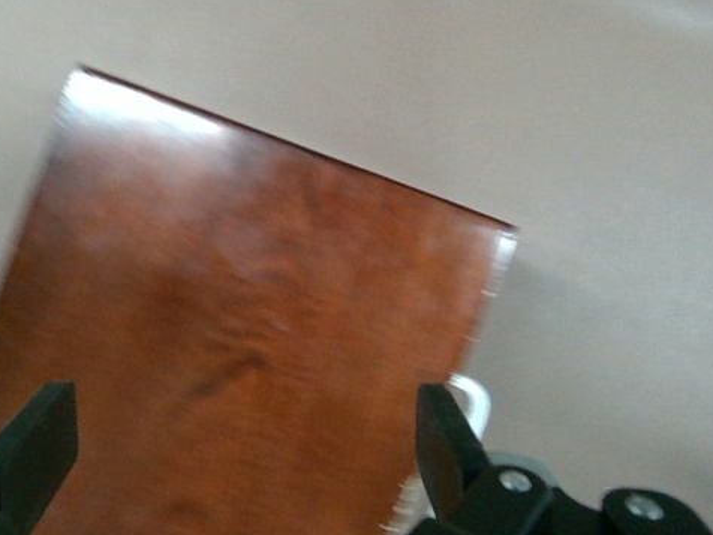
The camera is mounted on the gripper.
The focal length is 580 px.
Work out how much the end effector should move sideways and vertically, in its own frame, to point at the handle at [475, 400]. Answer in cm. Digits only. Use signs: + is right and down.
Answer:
13.2, 8.5
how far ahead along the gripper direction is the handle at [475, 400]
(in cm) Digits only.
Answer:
19.3
